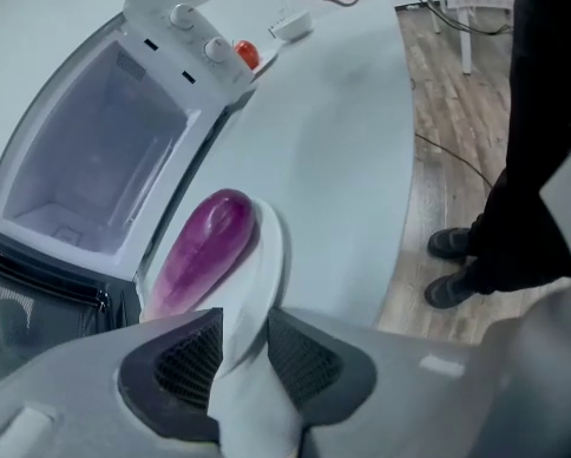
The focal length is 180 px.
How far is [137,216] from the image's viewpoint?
0.204 meters

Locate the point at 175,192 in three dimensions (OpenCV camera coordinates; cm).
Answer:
(-18.7, -6.2, 26.4)

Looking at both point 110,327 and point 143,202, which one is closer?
point 110,327

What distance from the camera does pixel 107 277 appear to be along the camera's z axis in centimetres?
16.4

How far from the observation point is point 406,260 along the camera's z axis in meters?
0.091

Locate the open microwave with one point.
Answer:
[90, 158]

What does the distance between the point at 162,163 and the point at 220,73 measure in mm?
176

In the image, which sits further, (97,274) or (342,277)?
(97,274)

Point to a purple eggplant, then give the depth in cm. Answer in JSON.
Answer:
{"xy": [209, 247], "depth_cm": 12.3}

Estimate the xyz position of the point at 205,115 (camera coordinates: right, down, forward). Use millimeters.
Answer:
(-127, -193, 246)

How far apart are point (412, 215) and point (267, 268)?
0.098 meters

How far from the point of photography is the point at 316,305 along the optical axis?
0.328 feet

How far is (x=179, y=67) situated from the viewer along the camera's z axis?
0.185m

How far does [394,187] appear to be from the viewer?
4.09 inches

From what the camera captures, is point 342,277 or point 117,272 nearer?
point 342,277

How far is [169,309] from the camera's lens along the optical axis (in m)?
0.123

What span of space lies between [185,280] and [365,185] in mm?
147

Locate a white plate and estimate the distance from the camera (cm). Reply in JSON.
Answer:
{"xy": [267, 259], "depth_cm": 12.7}

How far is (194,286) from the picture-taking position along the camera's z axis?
12.6cm

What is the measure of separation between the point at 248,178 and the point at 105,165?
1.425 ft
